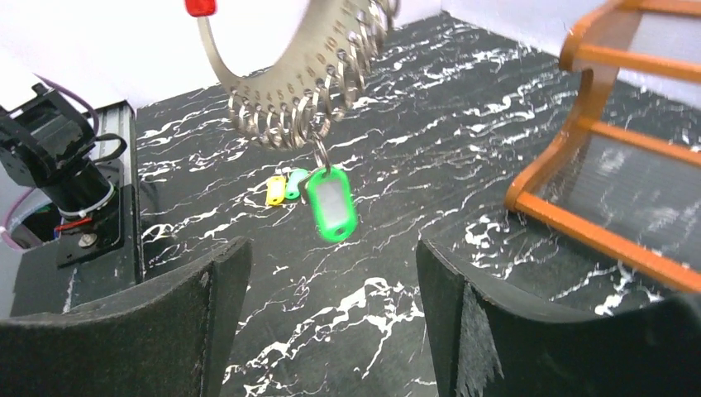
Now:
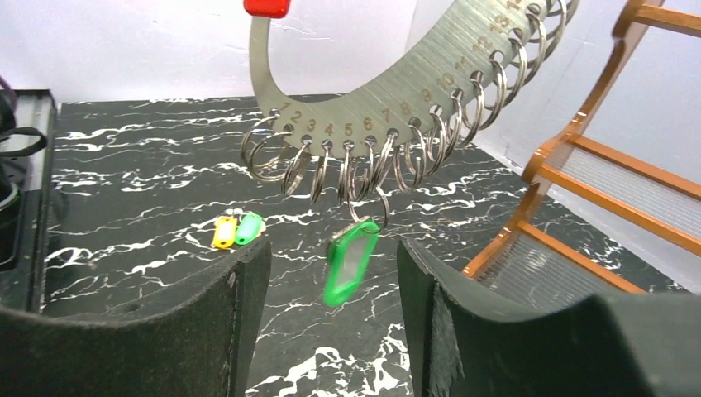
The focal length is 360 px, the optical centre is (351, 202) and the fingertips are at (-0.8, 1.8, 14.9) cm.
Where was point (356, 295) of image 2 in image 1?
[402, 227]
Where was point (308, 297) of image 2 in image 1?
[356, 235]
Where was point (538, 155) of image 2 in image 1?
[572, 36]
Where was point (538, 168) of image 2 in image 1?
[576, 51]
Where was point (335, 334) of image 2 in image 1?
[382, 265]
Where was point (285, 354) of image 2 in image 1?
[337, 288]
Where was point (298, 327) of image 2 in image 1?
[347, 264]
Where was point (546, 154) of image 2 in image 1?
[583, 31]
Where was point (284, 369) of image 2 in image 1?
[337, 300]
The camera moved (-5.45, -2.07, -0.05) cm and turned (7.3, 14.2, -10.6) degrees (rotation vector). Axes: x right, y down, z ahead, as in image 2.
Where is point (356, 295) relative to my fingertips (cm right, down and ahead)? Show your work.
Match in image 1: (402, 227)
Lens distortion: small
Without the rotation = (402, 227) rotated by (-7.3, -14.2, 10.6) degrees = (303, 274)
Parallax in x = 303 - 356 = -53 px
Pixels from centre = 303 - 351 = -48 px
Depth = (focal length * move right - pixels from centre * move ahead) / parallax = (360 * (-5.45) - (-48) * (-0.05)) / (-53) = (-1962 - 2.4) / (-53) = -1964.4 / (-53) = 37.1 cm
Right of the camera = (x - centre x) * depth / focal length = (356 - 351) * 37.1 / 360 = 0.5 cm
Down from the camera = (y - centre y) * depth / focal length = (295 - 202) * 37.1 / 360 = 9.6 cm
From the fingertips = (right, down, depth) - fingertips = (0.5, 9.6, 37.1) - (-0.8, 1.8, 14.9) = (1.3, 7.8, 22.2) cm
Between the fingers? no
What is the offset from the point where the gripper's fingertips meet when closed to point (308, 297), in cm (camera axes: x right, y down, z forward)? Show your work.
Match in image 1: (356, 235)
Lens distortion: small
Without the rotation = (356, 235) rotated by (-7.3, -14.2, 10.6) degrees = (254, 276)
Parallax in x = 254 - 308 = -54 px
Pixels from centre = 254 - 351 = -97 px
Depth = (focal length * move right - pixels from centre * move ahead) / parallax = (360 * (-5.45) - (-97) * (-0.05)) / (-54) = (-1962 - 4.85) / (-54) = -1966.85 / (-54) = 36.4 cm
Right of the camera = (x - centre x) * depth / focal length = (308 - 351) * 36.4 / 360 = -4.3 cm
Down from the camera = (y - centre y) * depth / focal length = (297 - 202) * 36.4 / 360 = 9.6 cm
From the fingertips = (right, down, depth) - fingertips = (-4.3, 9.6, 36.4) - (-0.8, 1.8, 14.9) = (-3.5, 7.8, 21.5) cm
Between the fingers? no
